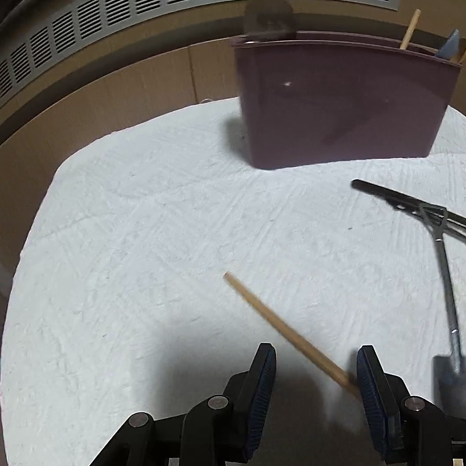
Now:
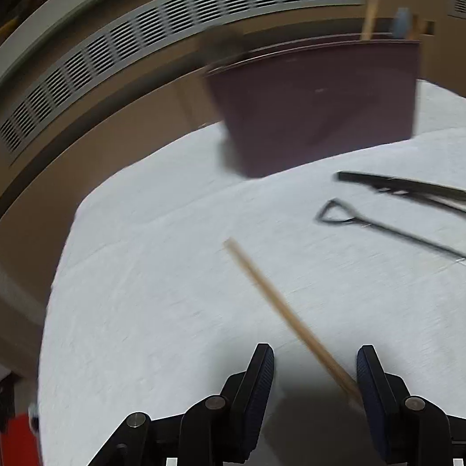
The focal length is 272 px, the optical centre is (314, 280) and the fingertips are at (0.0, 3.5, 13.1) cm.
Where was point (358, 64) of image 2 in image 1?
[394, 73]
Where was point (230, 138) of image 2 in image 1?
[242, 120]
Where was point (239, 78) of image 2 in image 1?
[264, 58]
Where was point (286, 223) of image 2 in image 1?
[299, 227]
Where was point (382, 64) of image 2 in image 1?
[420, 80]
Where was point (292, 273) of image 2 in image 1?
[309, 284]
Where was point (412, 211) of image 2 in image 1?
[428, 236]
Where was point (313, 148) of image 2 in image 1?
[328, 148]
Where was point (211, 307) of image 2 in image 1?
[209, 309]
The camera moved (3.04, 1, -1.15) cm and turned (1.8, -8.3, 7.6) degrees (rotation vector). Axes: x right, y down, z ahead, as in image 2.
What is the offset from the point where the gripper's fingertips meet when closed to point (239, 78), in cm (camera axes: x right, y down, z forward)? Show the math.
In image 1: (264, 58)
Lens distortion: too large to triangulate
Depth by eye ≈ 14.4 cm
Right of the camera ≈ -5.2 cm
Down from the camera ≈ -13.9 cm
From the fingertips = (right, down, depth) − fingertips = (-5.2, -13.9, 14.4) − (0.0, 3.5, 13.1) = (-5.2, -17.4, 1.3) cm
Is that point where the fingertips would close? no
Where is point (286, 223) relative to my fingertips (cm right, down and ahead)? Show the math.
In image 1: (299, 227)
Lens distortion: small
Corrected for the turn = (299, 227) rotated by (-1.8, 8.3, -7.6) degrees = (332, 236)
Parallax in x = 332 − 286 = 46 px
Pixels from centre = 332 − 314 = 18 px
Depth = (focal length × move right − pixels from centre × move ahead) ÷ parallax = (272 × 3.04 − 18 × (-1.15)) ÷ 46 = (826.88 − (-20.7)) ÷ 46 = 847.58 ÷ 46 = 18.4 cm
Right of the camera = (x − centre x) × depth ÷ focal length = (286 − 314) × 18.4 ÷ 272 = -1.9 cm
Down from the camera = (y − centre y) × depth ÷ focal length = (223 − 280) × 18.4 ÷ 272 = -3.9 cm
From the fingertips = (right, down, depth) − fingertips = (-1.9, -3.9, 18.4) − (0.0, 3.5, 13.1) = (-1.9, -7.4, 5.3) cm
Is that point where the fingertips would close? no
